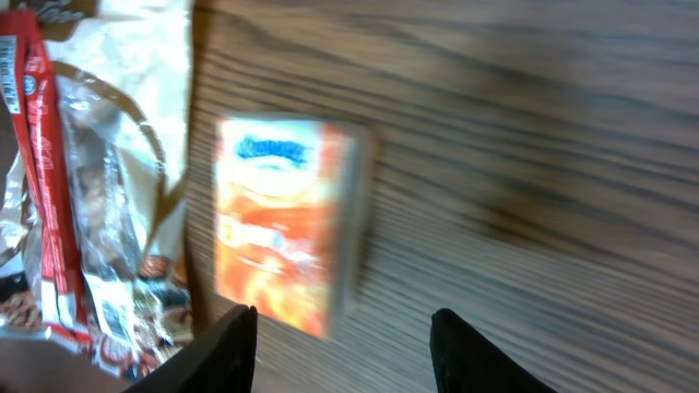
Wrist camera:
(1) Any idea how wide the packet located at 292,158 is? Roughly is fine. Write numbers in words.
Solution: five centimetres
